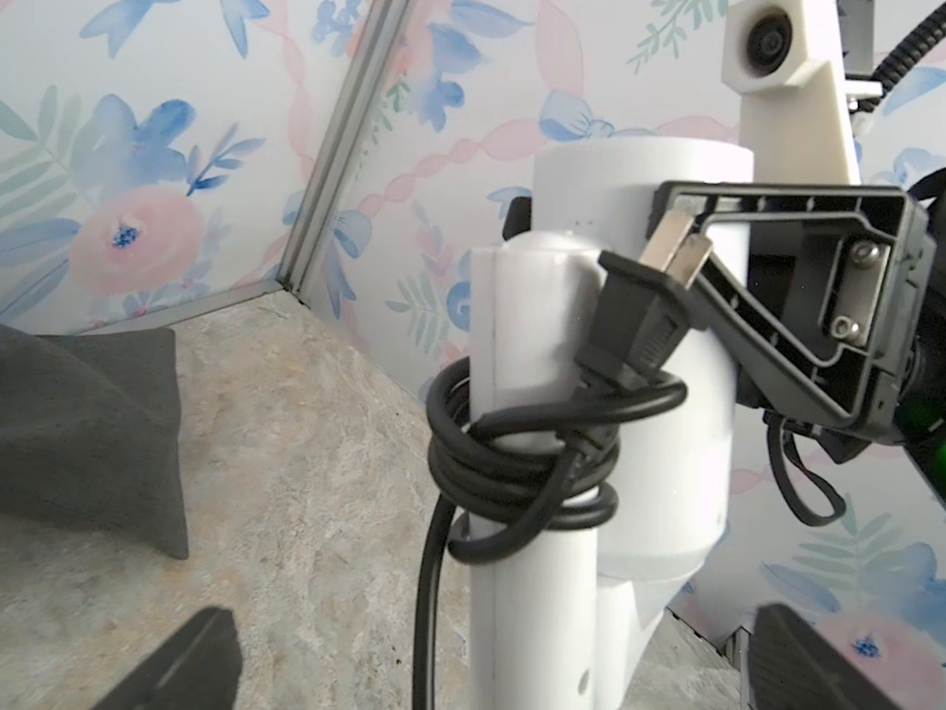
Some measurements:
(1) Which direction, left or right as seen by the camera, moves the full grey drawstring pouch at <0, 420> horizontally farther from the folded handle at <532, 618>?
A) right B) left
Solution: B
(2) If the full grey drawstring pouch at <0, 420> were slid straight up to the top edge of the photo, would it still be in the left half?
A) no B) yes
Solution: B
